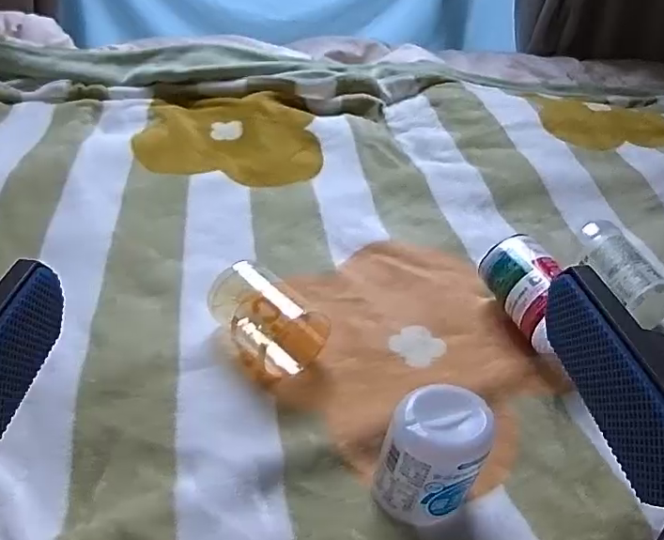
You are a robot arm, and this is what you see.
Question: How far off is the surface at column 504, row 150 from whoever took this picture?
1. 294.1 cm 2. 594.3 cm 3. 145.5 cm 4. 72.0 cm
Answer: 4

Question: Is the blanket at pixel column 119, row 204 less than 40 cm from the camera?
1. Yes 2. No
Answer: 2

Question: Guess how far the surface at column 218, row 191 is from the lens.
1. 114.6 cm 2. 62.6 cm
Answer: 2

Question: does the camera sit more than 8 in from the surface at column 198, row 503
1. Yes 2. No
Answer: 1

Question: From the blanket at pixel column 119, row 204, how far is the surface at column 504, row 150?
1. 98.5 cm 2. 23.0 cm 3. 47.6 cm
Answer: 3

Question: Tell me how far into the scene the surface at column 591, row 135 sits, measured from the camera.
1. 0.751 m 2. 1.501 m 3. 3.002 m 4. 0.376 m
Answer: 1

